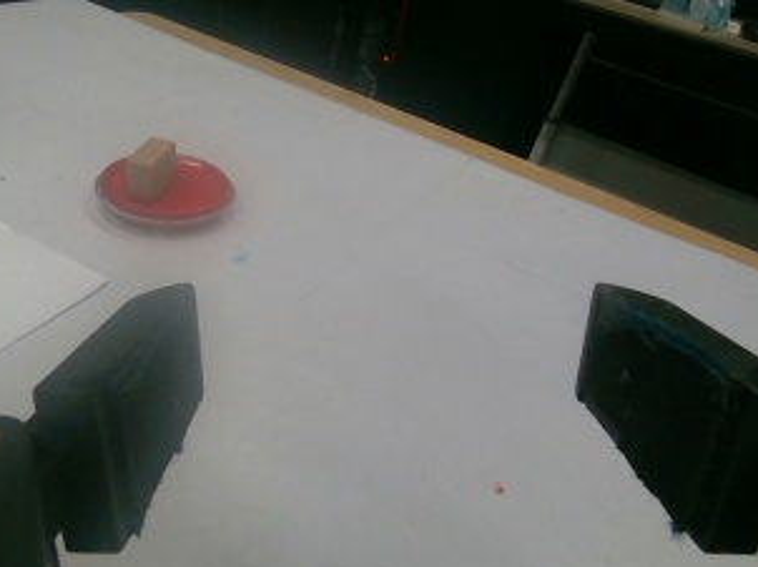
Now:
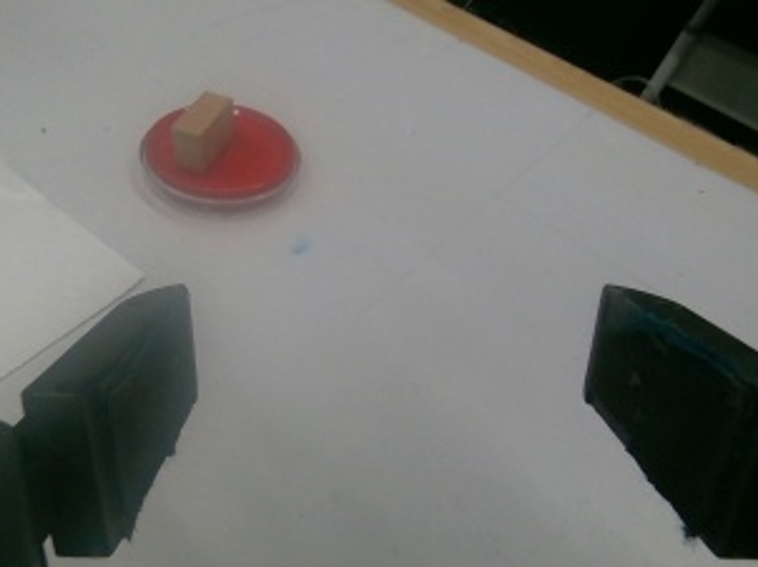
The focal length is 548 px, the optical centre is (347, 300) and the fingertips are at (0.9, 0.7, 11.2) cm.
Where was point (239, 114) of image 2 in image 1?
[180, 158]
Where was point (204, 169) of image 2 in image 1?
[154, 197]
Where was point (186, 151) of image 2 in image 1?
[139, 180]
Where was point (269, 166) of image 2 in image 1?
[209, 196]
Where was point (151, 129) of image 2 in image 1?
[103, 171]
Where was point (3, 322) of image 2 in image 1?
out of view
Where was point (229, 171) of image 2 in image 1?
[175, 200]
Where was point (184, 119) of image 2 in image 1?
[136, 153]
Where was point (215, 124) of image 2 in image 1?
[163, 159]
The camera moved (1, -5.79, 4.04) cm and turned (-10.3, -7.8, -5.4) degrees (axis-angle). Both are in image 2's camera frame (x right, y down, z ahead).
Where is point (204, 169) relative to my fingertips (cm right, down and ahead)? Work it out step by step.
Same point in image 1: (154, 197)
Lens distortion: small
With the camera's turn undone = (154, 197) rotated by (10.3, 7.8, 5.4) degrees = (242, 81)
Parallax in y = 81 - 169 = -88 px
Pixels from centre = 81 - 300 = -219 px
Depth = (focal length × move down - pixels from centre × move ahead) / parallax = (548 × (-5.79) - (-219) × 4.04) / (-88) = (-3172.92 - (-884.76)) / (-88) = -2288.16 / (-88) = 26.0 cm
Right of the camera = (x - centre x) × depth / focal length = (204 - 347) × 26.0 / 548 = -6.8 cm
Down from the camera = (y - centre y) × depth / focal length = (169 - 300) × 26.0 / 548 = -6.2 cm
From the fingertips = (right, down, depth) - fingertips = (-6.8, -6.2, 26.0) - (0.9, 0.7, 11.2) = (-7.7, -6.9, 14.8) cm
Between the fingers? no
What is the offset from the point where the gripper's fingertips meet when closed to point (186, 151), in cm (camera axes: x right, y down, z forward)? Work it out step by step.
Same point in image 1: (139, 180)
Lens distortion: small
With the camera's turn undone = (139, 180) rotated by (10.3, 7.8, 5.4) degrees = (228, 62)
Parallax in y = 62 - 151 = -89 px
Pixels from centre = 62 - 300 = -238 px
Depth = (focal length × move down - pixels from centre × move ahead) / parallax = (548 × (-5.79) - (-238) × 4.04) / (-89) = (-3172.92 - (-961.52)) / (-89) = -2211.4 / (-89) = 24.8 cm
Right of the camera = (x - centre x) × depth / focal length = (186 - 347) × 24.8 / 548 = -7.3 cm
Down from the camera = (y - centre y) × depth / focal length = (151 - 300) × 24.8 / 548 = -6.7 cm
From the fingertips = (right, down, depth) - fingertips = (-7.3, -6.7, 24.8) - (0.9, 0.7, 11.2) = (-8.2, -7.4, 13.6) cm
Between the fingers? no
